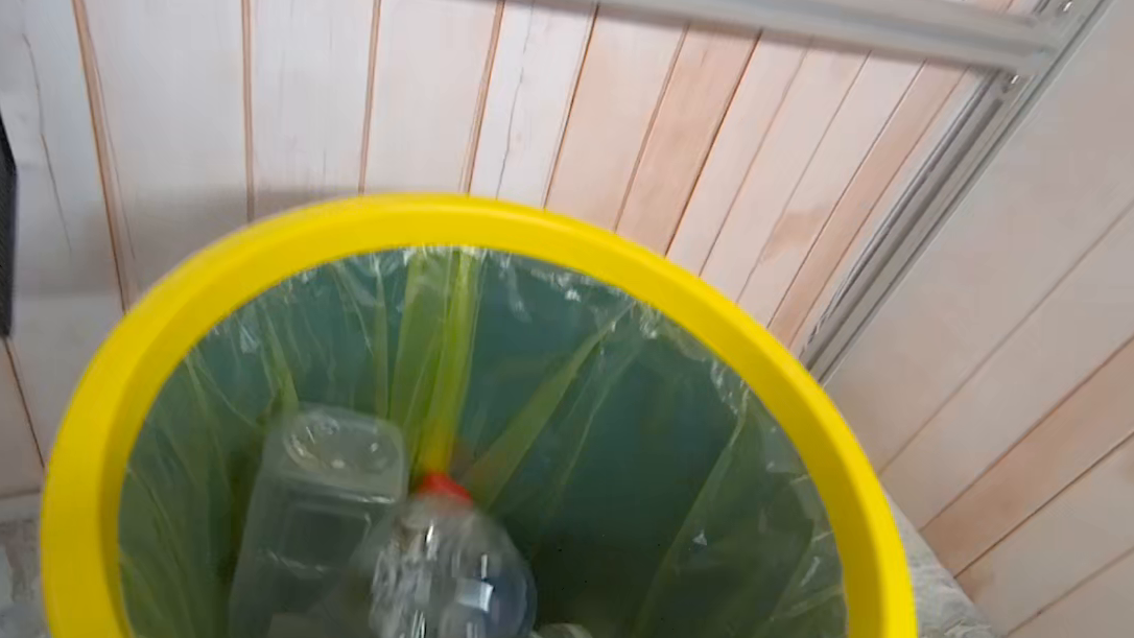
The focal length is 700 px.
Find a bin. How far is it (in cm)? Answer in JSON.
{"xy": [660, 456], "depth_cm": 34.8}
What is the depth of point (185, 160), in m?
0.403
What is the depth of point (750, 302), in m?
0.741
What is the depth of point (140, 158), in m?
0.392
